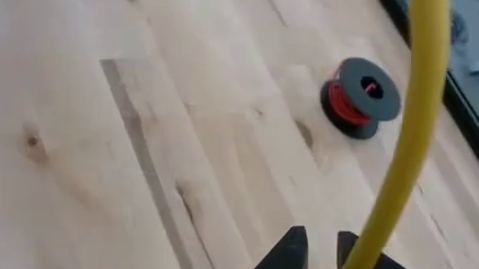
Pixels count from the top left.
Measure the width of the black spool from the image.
6.8 centimetres
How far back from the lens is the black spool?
30.1 centimetres
